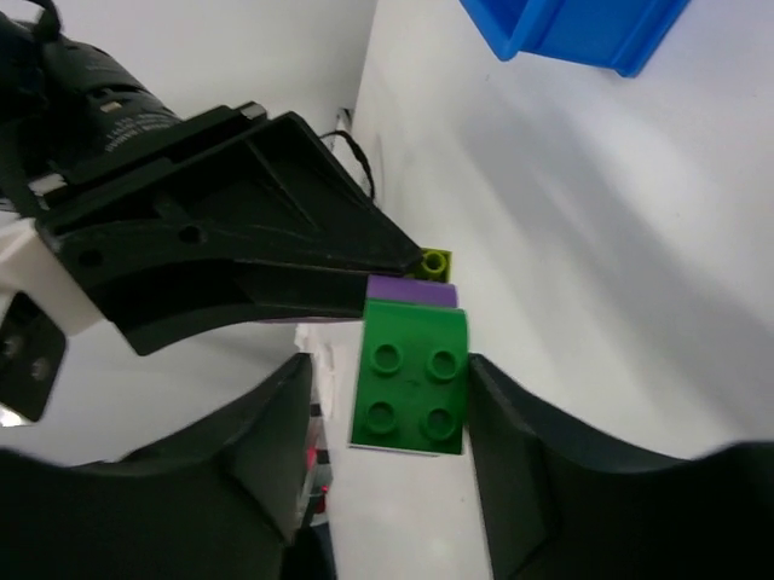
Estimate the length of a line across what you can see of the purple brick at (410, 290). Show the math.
Actual size ~ 3.1 cm
Opposite edges: (367, 285), (456, 296)
Apparent size = sqrt((456 - 367)**2 + (296 - 285)**2) = 90 px
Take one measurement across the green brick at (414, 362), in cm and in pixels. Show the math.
Actual size ~ 4.2 cm
Opposite edges: (405, 450), (421, 306)
Apparent size = sqrt((421 - 405)**2 + (450 - 306)**2) = 145 px
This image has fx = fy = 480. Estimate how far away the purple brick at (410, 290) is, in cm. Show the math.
Depth = focal length * actual size / apparent size = 480 * 3.1 / 90 = 16.5 cm
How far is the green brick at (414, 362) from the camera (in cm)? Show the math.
Depth = focal length * actual size / apparent size = 480 * 4.2 / 145 = 13.9 cm
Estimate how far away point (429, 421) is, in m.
0.13
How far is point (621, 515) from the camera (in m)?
0.05
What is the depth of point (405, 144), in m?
0.59
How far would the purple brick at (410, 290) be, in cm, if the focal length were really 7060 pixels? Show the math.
Depth = focal length * actual size / apparent size = 7060 * 3.1 / 90 = 243.2 cm
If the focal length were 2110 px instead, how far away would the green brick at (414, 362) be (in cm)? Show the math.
Depth = focal length * actual size / apparent size = 2110 * 4.2 / 145 = 61.1 cm
